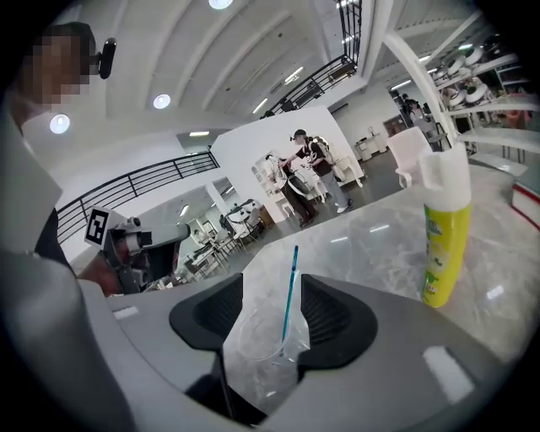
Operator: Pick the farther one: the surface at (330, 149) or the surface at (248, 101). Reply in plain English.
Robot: The surface at (248, 101) is more distant.
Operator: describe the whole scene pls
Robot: A wide-angle wrist view looks over a grey marble-look table in a large white hall with a high ceiling and black railings. A yellow-green bottle with a white top stands on the right, and a thin teal stick leans in a clear container between the dark gripper pads. People and robotic equipment are visible in the background, along with a person close by on the left whose face is pixelated.
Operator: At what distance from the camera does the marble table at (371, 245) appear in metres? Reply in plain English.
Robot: Roughly 0.31 m.
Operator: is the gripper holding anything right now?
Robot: Nothing clearly held; the jaws look open.
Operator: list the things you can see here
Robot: A yellow-green bottle with a white top, a thin teal stick in a clear container, a marble-look table, a white chair, black railings, shelves, robotic equipment and a few people.
